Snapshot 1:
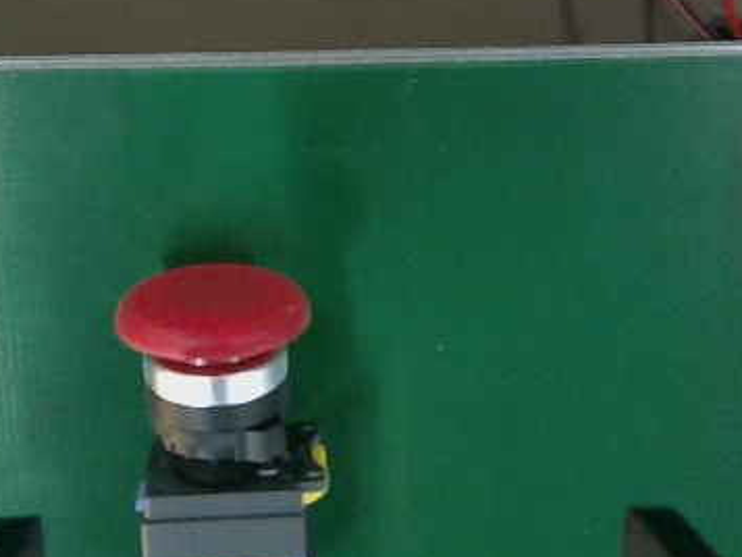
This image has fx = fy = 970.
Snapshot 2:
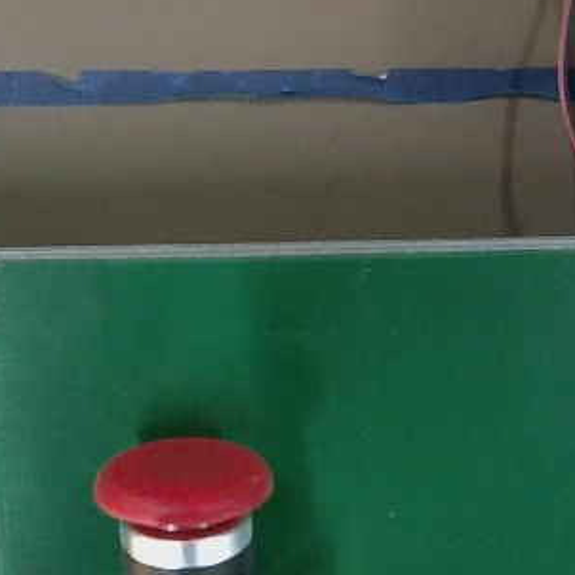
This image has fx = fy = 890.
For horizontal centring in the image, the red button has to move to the right.
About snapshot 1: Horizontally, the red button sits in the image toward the left.
